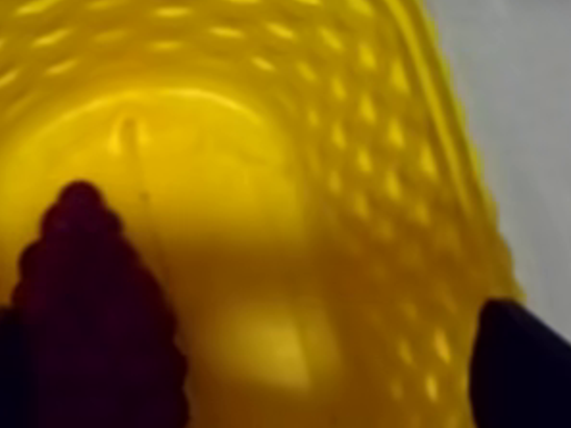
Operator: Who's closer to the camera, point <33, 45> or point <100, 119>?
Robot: Point <33, 45> is in front.
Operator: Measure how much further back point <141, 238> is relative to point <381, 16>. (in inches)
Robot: Around 2.1 inches, I think.
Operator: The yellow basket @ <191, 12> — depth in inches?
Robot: About 10.7 inches.
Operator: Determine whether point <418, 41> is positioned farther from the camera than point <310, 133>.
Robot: no
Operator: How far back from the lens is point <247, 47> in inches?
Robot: The depth is 11.5 inches.
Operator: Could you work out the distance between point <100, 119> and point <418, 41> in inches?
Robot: Best guess: 5.5 inches.
